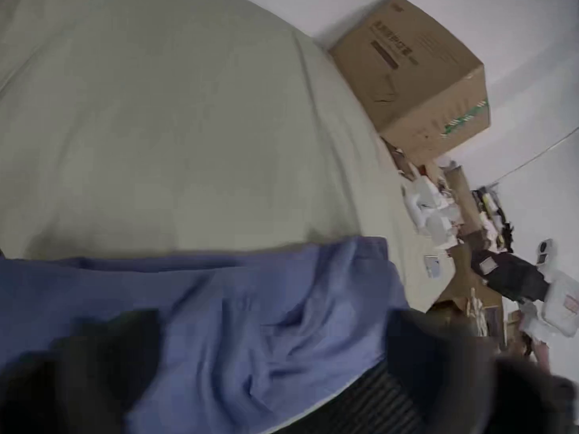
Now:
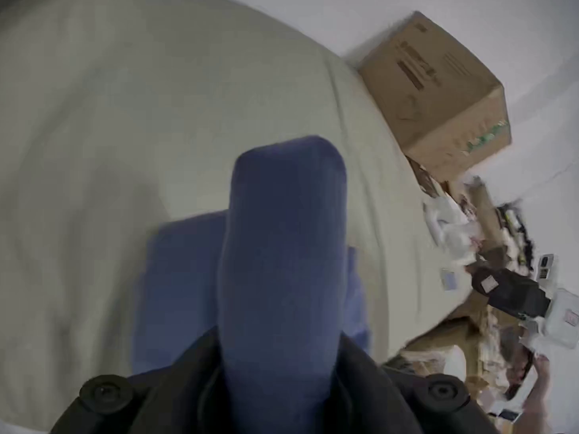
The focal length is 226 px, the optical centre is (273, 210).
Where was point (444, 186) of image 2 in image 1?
[422, 169]
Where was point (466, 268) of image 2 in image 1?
[448, 252]
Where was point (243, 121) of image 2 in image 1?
[194, 96]
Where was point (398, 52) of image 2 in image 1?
[372, 32]
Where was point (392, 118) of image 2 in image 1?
[366, 99]
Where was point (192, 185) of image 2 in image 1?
[125, 172]
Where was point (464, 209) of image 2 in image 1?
[442, 193]
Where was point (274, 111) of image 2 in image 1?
[233, 85]
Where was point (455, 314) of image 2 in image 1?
[437, 298]
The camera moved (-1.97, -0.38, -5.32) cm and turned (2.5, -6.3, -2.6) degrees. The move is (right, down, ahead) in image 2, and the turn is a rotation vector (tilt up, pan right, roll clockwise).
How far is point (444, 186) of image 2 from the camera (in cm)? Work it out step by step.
Match in image 1: (422, 169)
Lens distortion: too large to triangulate
Depth ~ 102.5 cm
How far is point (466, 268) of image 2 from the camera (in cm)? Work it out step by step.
Match in image 1: (448, 252)
Lens distortion: too large to triangulate
Depth ~ 78.0 cm
